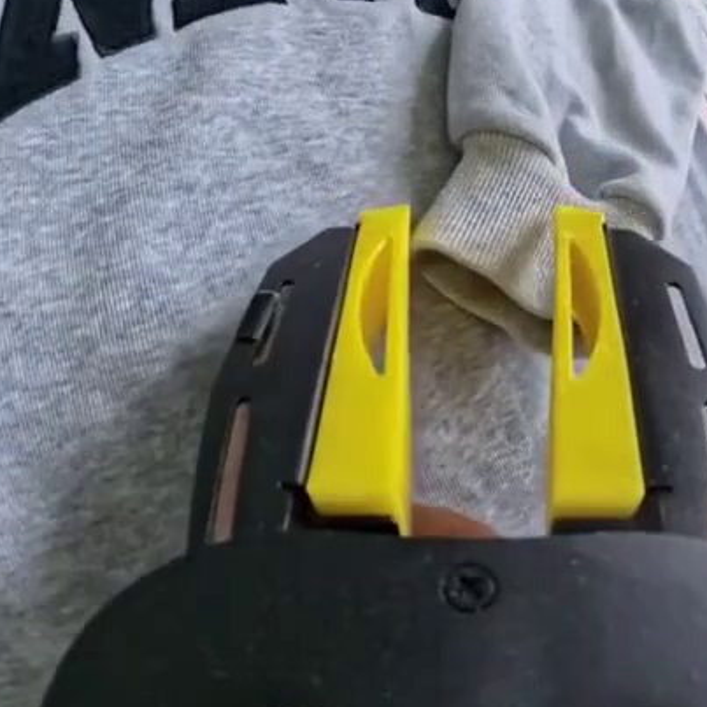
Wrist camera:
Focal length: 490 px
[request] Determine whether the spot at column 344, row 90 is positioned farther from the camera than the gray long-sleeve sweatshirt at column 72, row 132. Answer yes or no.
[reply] Yes
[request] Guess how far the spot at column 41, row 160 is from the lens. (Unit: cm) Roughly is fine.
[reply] 16 cm
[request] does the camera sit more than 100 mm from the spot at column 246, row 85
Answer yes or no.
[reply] Yes
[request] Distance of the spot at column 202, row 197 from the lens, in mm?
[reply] 183 mm
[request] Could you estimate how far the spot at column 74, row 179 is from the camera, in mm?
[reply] 168 mm
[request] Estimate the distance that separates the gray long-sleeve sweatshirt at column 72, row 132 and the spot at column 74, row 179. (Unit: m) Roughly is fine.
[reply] 0.02 m
